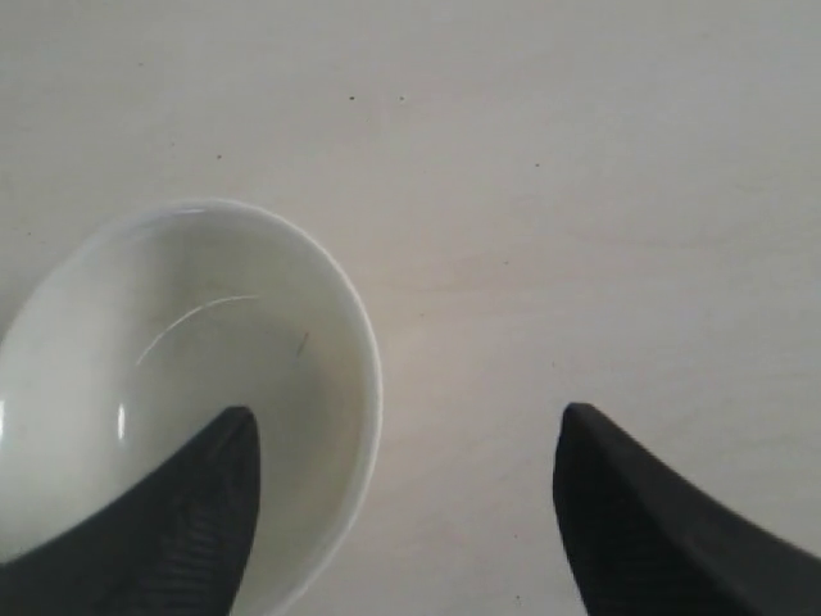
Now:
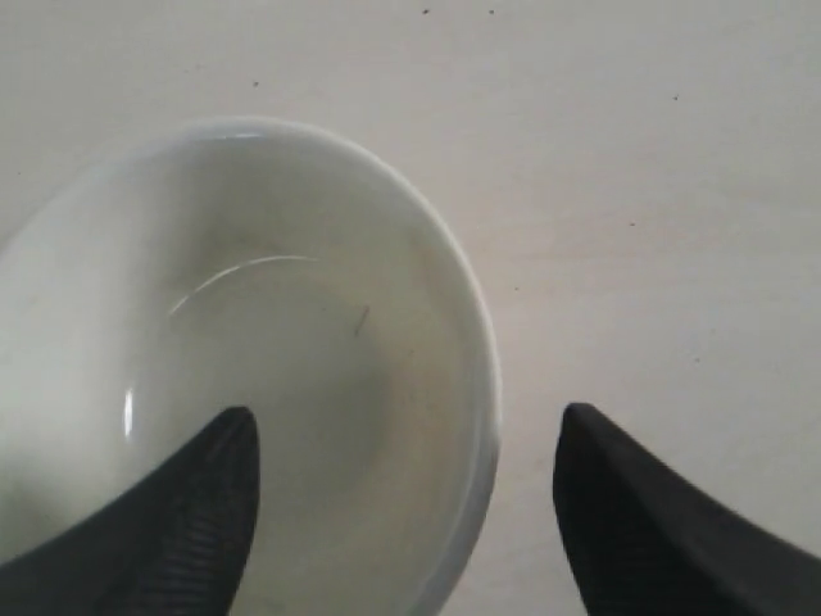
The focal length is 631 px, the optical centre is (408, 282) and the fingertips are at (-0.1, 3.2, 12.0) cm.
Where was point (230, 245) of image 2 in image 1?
[199, 290]
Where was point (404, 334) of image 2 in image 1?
[335, 353]
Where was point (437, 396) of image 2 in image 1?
[361, 401]
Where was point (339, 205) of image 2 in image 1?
[276, 260]
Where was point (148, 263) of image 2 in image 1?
[133, 307]
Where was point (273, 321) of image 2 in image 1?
[234, 348]
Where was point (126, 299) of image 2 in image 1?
[117, 335]
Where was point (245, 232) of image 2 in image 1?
[210, 280]
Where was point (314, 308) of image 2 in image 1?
[266, 336]
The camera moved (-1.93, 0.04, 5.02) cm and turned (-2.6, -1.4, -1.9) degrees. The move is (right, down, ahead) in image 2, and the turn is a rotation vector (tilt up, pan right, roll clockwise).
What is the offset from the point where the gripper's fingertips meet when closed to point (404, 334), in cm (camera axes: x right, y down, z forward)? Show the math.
In image 1: (335, 353)
Lens distortion: small
Corrected for the turn = (335, 353) rotated by (2.6, 1.4, 1.9) degrees = (349, 322)
Disparity in x = 349 − 404 = -55 px
Pixels from centre = 349 − 408 = -59 px
Depth = (focal length × move right − pixels from centre × move ahead) ÷ disparity = (631 × (-1.93) − (-59) × 5.02) ÷ (-55) = (-1217.83 − (-296.18)) ÷ (-55) = -921.65 ÷ (-55) = 16.8 cm
Right of the camera = (x − centre x) × depth ÷ focal length = (404 − 408) × 16.8 ÷ 631 = -0.1 cm
Down from the camera = (y − centre y) × depth ÷ focal length = (334 − 282) × 16.8 ÷ 631 = 1.4 cm
From the fingertips = (right, down, depth) − fingertips = (-0.1, 1.4, 16.8) − (-0.1, 3.2, 12.0) = (0.0, -1.8, 4.8) cm
Would closing now pinch that exact spot? no
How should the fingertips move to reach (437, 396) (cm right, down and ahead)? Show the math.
In image 1: (361, 401)
Lens distortion: small
Corrected for the turn = (361, 401) rotated by (2.6, 1.4, 1.9) degrees = (373, 370)
Disparity in x = 373 − 437 = -64 px
Pixels from centre = 373 − 408 = -35 px
Depth = (focal length × move right − pixels from centre × move ahead) ÷ disparity = (631 × (-1.93) − (-35) × 5.02) ÷ (-64) = (-1217.83 − (-175.7)) ÷ (-64) = -1042.13 ÷ (-64) = 16.3 cm
Right of the camera = (x − centre x) × depth ÷ focal length = (437 − 408) × 16.3 ÷ 631 = 0.7 cm
Down from the camera = (y − centre y) × depth ÷ focal length = (396 − 282) × 16.3 ÷ 631 = 2.9 cm
From the fingertips = (right, down, depth) − fingertips = (0.7, 2.9, 16.3) − (-0.1, 3.2, 12.0) = (0.8, -0.3, 4.3) cm
Would closing now pinch that exact spot? no
